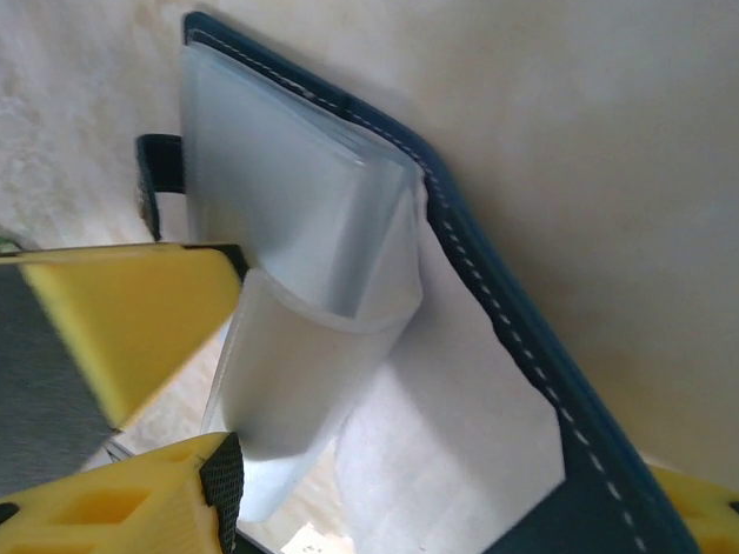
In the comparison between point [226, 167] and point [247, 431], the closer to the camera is point [247, 431].
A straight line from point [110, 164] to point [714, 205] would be 9 inches long.
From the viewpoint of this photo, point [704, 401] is 3 inches away.
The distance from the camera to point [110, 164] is 8 inches.
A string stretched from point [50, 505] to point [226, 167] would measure 4 inches.
